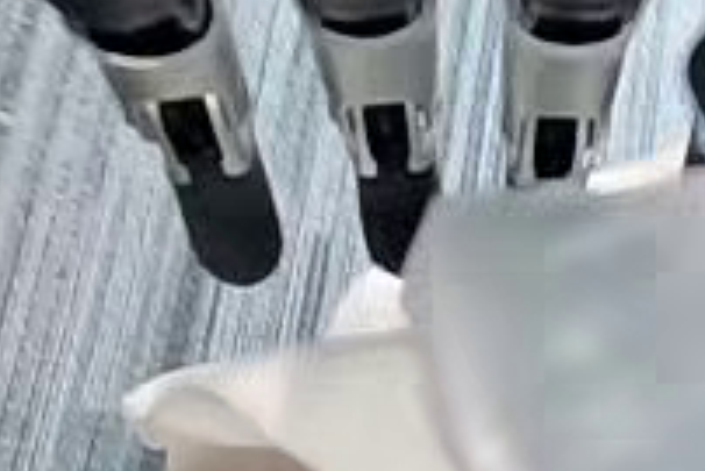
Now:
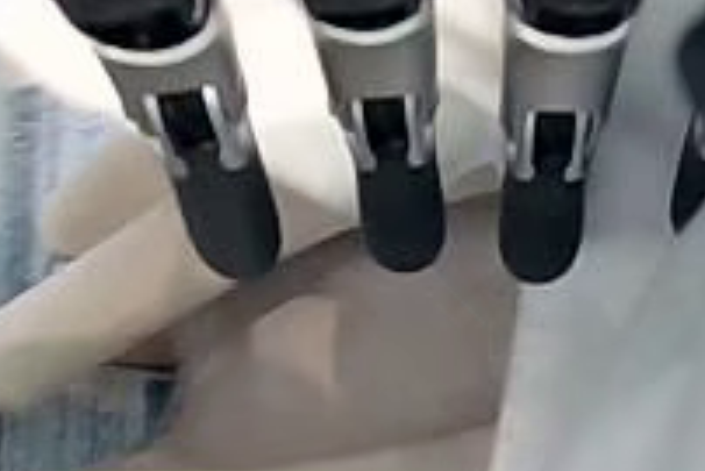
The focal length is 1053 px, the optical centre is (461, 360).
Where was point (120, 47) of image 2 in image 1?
on the gripper
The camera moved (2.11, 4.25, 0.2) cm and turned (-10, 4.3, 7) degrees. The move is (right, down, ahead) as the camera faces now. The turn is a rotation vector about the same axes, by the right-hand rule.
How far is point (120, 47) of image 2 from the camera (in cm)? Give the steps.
In image 1: it moves with the camera, so can't triangulate
Estimated depth: about 12.1 cm
